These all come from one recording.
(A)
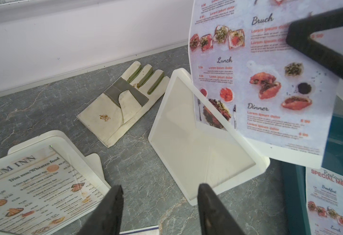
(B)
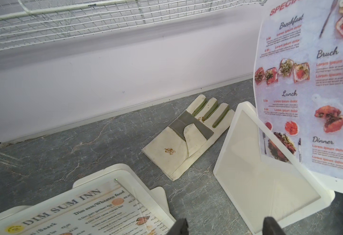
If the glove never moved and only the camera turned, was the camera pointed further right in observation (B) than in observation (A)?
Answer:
No
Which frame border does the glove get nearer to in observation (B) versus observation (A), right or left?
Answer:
Right
